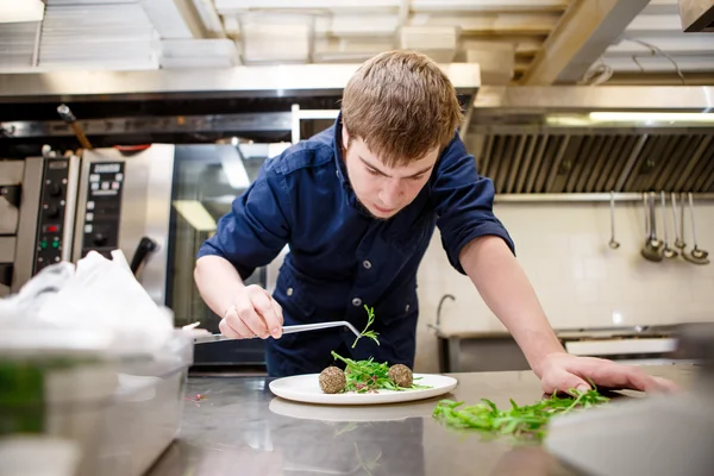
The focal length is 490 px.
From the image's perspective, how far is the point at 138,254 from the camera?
198cm

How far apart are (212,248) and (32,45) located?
1.77m

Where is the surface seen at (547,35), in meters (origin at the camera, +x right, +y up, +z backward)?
(0.96, 1.02, -2.45)

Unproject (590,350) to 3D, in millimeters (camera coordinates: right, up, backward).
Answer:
(1075, -517, -2244)

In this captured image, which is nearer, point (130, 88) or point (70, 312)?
point (70, 312)

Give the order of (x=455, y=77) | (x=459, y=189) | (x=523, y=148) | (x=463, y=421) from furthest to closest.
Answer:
(x=523, y=148)
(x=455, y=77)
(x=459, y=189)
(x=463, y=421)

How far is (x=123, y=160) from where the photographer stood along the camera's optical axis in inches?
83.1

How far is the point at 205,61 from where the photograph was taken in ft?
6.97

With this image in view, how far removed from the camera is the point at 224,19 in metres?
2.34

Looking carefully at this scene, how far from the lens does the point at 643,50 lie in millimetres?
2604

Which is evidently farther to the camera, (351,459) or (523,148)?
(523,148)

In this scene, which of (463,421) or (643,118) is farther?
(643,118)

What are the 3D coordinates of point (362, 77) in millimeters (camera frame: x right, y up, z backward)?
(11, 318, -970)

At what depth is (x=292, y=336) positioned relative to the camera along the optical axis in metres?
1.26

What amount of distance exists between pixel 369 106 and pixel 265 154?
4.22ft

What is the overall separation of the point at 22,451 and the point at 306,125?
2.07 m

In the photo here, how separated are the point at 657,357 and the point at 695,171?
125 centimetres

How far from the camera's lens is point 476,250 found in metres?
1.07

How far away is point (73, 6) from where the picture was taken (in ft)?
7.11

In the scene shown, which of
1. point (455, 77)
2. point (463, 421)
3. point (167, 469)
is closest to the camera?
point (167, 469)

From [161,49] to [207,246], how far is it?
1.34 meters

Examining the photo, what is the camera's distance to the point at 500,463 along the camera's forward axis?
1.43 ft

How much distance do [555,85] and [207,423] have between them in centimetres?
261
